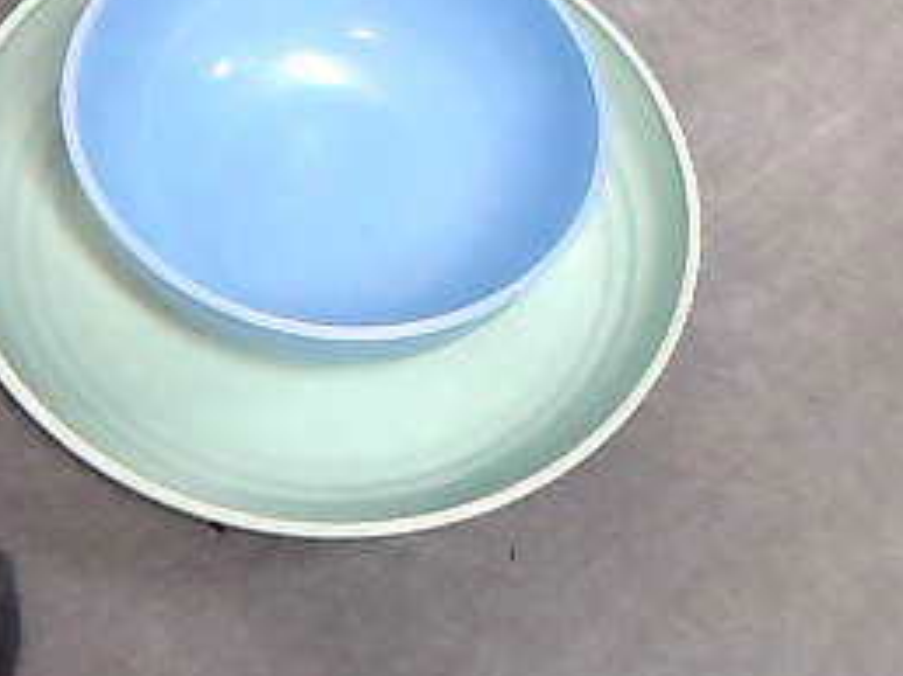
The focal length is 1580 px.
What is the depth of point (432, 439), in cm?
40.9
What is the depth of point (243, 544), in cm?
39.7
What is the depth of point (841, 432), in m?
0.45
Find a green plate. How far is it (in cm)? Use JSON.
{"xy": [278, 443], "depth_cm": 40.1}
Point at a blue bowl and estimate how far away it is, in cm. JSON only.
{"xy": [330, 99], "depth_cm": 45.6}
